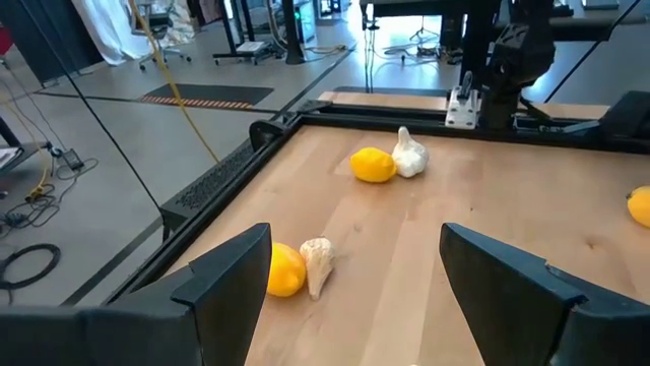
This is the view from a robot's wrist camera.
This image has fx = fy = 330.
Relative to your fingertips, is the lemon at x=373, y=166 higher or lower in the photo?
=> In the photo, the lemon at x=373, y=166 appears higher than the fingertips.
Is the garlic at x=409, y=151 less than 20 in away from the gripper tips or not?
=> Yes.
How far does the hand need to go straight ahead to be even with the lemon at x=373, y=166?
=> 0.365 m ahead.
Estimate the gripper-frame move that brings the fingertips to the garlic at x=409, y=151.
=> Move 0.110 m right, 0.063 m down and 0.380 m forward.
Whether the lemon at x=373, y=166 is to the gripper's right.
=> Yes.
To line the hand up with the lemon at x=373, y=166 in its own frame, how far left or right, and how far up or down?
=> To line the gripper up with the lemon at x=373, y=166 in its own frame, it should move 0.055 m right and 0.081 m down.
